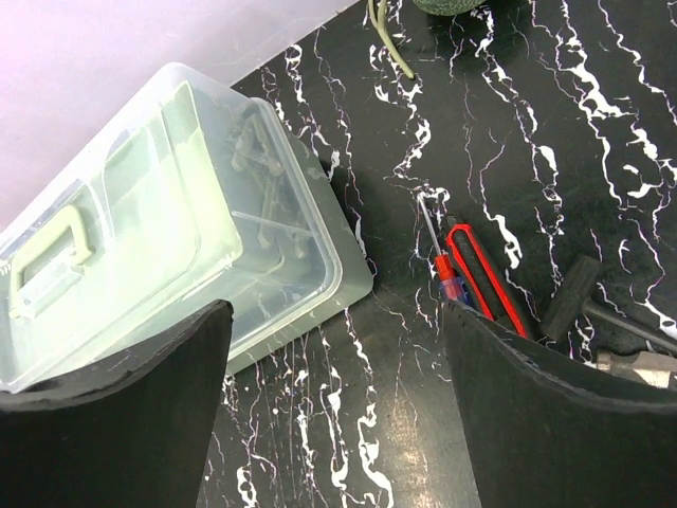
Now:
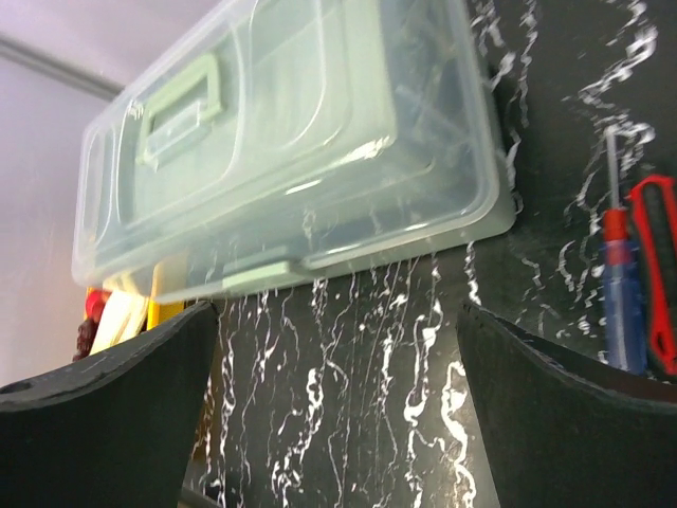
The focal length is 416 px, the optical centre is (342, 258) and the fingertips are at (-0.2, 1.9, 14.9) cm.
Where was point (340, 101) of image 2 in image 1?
[190, 229]
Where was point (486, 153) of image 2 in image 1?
[325, 239]
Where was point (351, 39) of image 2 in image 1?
[187, 178]
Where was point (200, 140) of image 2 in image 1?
[75, 283]
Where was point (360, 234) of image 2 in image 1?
[252, 324]
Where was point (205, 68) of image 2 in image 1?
[68, 218]
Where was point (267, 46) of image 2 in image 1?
[119, 192]
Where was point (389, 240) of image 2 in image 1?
[278, 323]
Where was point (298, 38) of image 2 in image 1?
[143, 183]
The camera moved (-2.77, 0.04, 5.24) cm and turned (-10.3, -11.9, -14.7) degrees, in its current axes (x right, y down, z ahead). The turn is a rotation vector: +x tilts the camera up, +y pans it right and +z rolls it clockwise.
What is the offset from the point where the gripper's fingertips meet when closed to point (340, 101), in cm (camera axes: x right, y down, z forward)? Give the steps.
In image 1: (190, 229)
Lens distortion: small
With the camera's turn undone = (190, 229) rotated by (10.3, 11.9, 14.7) degrees = (299, 129)
Parallax in x = 299 - 340 = -41 px
Pixels from centre = 299 - 342 = -43 px
Depth = (focal length * move right - pixels from centre * move ahead) / parallax = (416 * (-2.77) - (-43) * 5.24) / (-41) = (-1152.32 - (-225.32)) / (-41) = -927 / (-41) = 22.6 cm
Right of the camera = (x - centre x) * depth / focal length = (340 - 342) * 22.6 / 416 = -0.1 cm
Down from the camera = (y - centre y) * depth / focal length = (101 - 258) * 22.6 / 416 = -8.5 cm
From the fingertips = (right, down, depth) - fingertips = (-0.1, -8.5, 22.6) - (-0.2, 1.9, 14.9) = (0.1, -10.4, 7.7) cm
Between the fingers? no
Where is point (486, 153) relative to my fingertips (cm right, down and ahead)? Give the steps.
In image 1: (325, 239)
Lens distortion: small
With the camera's turn undone = (325, 239) rotated by (10.3, 11.9, 14.7) degrees = (428, 170)
Parallax in x = 428 - 486 = -58 px
Pixels from centre = 428 - 342 = 86 px
Depth = (focal length * move right - pixels from centre * move ahead) / parallax = (416 * (-2.77) - 86 * 5.24) / (-58) = (-1152.32 - 450.64) / (-58) = -1602.96 / (-58) = 27.6 cm
Right of the camera = (x - centre x) * depth / focal length = (486 - 342) * 27.6 / 416 = 9.6 cm
Down from the camera = (y - centre y) * depth / focal length = (153 - 258) * 27.6 / 416 = -7.0 cm
From the fingertips = (right, down, depth) - fingertips = (9.6, -7.0, 27.6) - (-0.2, 1.9, 14.9) = (9.8, -8.9, 12.7) cm
Between the fingers? no
